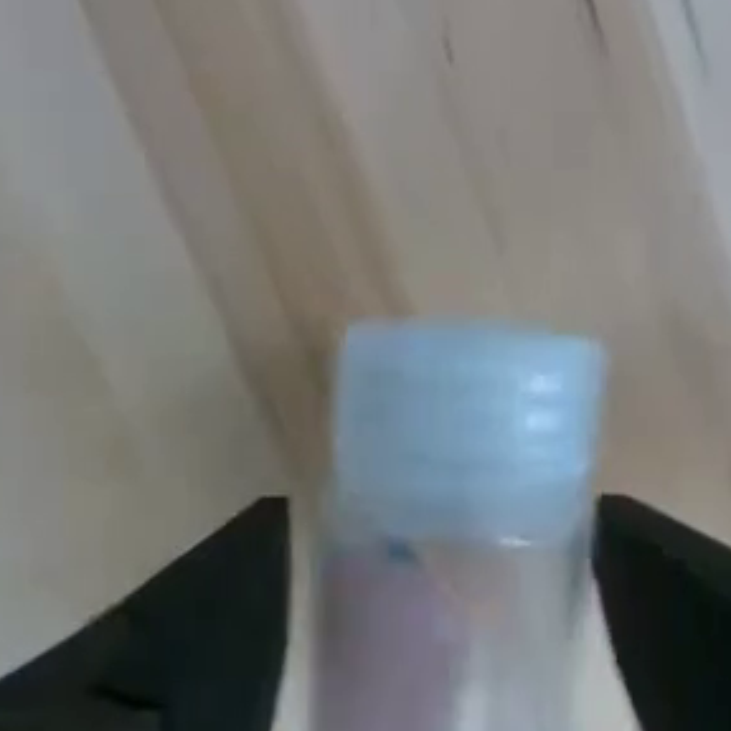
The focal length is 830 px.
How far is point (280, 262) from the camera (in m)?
0.11
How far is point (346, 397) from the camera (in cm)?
10.4
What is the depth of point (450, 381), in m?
0.10
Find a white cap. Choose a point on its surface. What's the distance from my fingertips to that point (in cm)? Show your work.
Where the fingertips would meet: pixel (462, 539), depth ≈ 10.9 cm
White cap: pixel (470, 397), depth ≈ 9.6 cm
Forward = object depth − fingertip depth = 9.6 − 10.9 = -1.3 cm
Right of the fingertips ≈ 0.0 cm
Down from the fingertips ≈ -1.9 cm
Straight-line distance = √(forward² + right² + down²) = √((-1.3)² + 0.0² + (-1.9)²) = 2.3 cm
